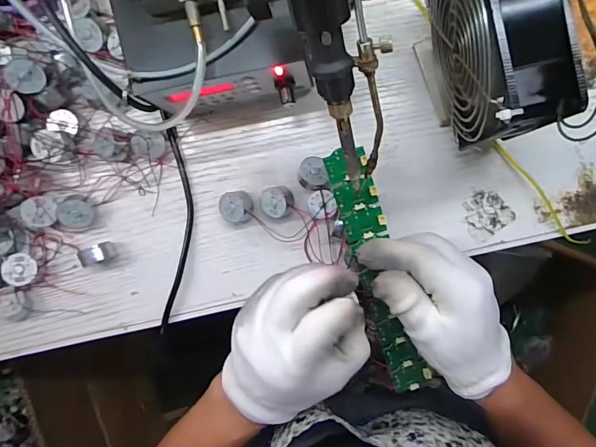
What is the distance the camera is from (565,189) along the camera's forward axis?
12.24 inches

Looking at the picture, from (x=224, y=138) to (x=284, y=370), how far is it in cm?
18.6

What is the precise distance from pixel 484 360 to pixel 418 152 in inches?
6.55

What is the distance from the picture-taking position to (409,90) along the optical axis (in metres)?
0.326

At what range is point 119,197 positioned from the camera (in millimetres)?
352

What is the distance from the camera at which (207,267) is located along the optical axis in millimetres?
350

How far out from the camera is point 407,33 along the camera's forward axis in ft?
1.057

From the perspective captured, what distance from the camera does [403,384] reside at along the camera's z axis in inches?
12.70

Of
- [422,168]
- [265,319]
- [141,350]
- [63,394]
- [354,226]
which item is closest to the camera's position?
[265,319]

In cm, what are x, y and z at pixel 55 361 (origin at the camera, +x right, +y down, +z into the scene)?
(-25.8, 15.0, 49.5)

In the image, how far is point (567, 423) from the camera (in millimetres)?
323

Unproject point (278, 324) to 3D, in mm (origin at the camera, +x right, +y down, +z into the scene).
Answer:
(-10, 61, 255)

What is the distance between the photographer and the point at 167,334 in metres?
0.600

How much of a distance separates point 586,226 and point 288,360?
0.852 feet

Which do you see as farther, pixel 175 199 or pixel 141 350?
pixel 141 350

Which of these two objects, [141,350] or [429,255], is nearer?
[429,255]

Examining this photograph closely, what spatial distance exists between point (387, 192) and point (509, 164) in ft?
0.333

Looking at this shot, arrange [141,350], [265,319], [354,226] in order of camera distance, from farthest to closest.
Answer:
[141,350], [354,226], [265,319]

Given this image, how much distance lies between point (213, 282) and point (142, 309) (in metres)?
0.061

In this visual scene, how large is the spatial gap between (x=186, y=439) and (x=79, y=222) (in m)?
0.187

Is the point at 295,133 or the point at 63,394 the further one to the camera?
the point at 63,394

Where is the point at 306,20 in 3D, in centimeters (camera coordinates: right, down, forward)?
(0.5, -9.1, 18.7)

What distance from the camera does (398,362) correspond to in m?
0.319
